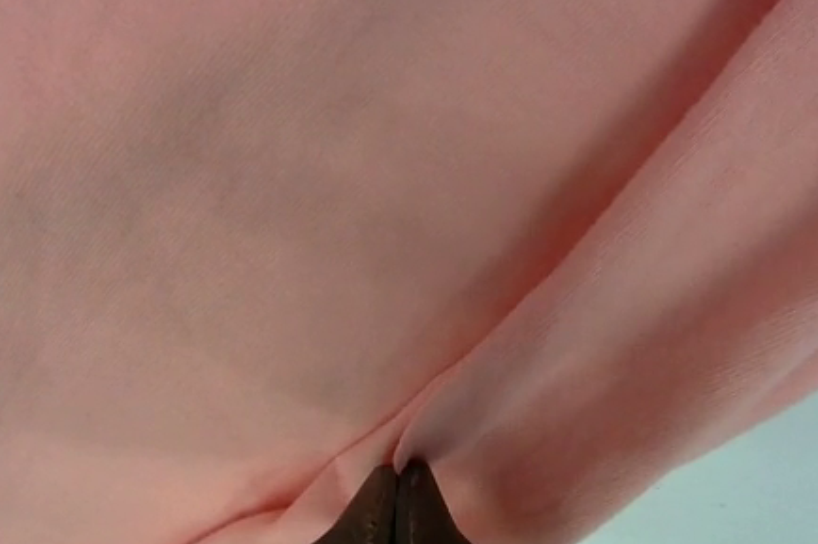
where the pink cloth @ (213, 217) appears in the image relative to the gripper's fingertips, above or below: above
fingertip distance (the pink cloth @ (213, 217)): 6 centimeters
